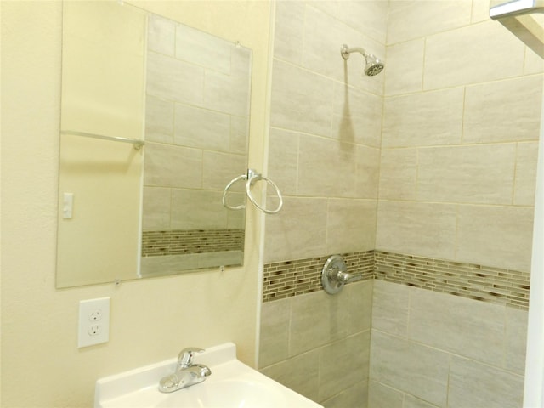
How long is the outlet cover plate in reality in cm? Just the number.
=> 10.7
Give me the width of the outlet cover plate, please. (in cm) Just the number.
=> 6.8
